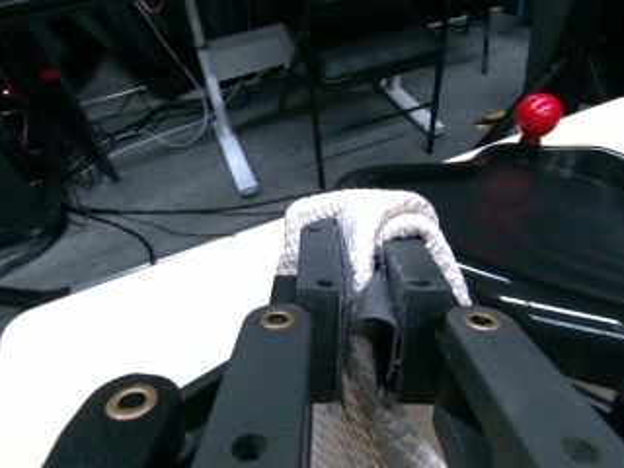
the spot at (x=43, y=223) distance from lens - 1.38 m
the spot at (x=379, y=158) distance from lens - 1.52 m
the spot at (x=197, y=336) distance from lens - 0.37 m
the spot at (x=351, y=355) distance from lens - 0.09 m
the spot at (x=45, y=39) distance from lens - 1.12 m
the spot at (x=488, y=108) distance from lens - 1.68 m
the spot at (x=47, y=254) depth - 1.35 m
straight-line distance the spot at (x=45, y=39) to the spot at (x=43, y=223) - 0.57 m
